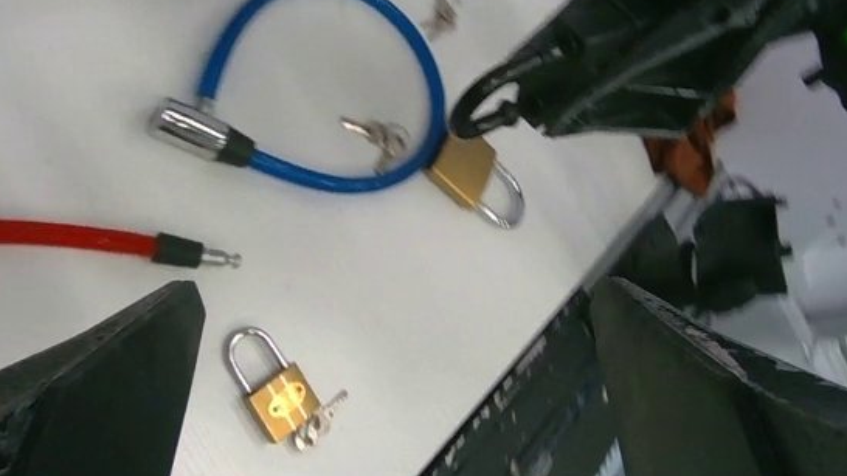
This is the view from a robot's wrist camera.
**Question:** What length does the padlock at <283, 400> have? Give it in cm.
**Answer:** 6.6

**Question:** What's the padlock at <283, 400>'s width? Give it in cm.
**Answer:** 3.3

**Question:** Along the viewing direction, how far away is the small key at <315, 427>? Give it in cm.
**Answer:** 40.4

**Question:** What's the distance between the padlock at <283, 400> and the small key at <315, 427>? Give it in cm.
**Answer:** 3.1

